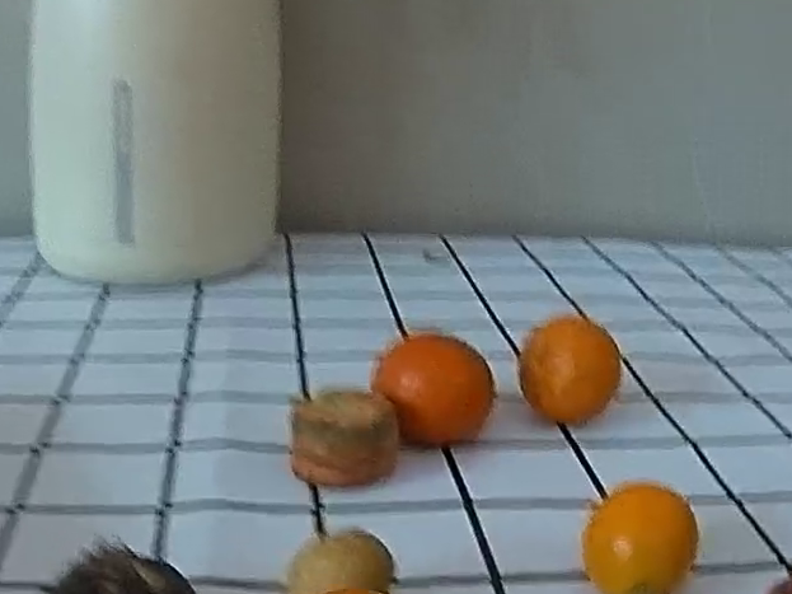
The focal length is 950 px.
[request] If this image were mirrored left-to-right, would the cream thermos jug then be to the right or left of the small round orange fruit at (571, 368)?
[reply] right
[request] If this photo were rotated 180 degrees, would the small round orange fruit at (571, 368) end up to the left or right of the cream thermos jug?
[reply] left
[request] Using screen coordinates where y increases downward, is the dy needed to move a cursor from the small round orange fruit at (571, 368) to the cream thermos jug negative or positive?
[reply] negative
